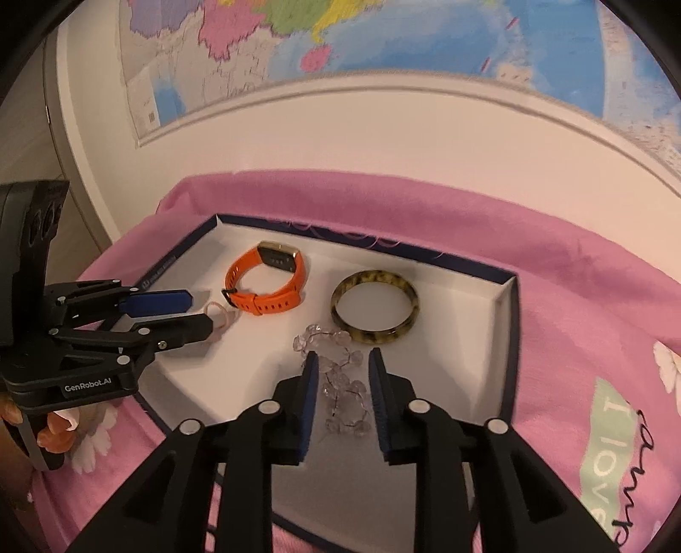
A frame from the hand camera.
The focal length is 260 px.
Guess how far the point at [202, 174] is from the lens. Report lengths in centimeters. Approx. 36.0cm.
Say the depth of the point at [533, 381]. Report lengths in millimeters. Approx. 129mm.
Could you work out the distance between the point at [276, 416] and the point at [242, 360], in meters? Approx. 0.105m.
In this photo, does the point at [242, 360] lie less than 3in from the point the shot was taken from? No.
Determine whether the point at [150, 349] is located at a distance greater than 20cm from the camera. No.
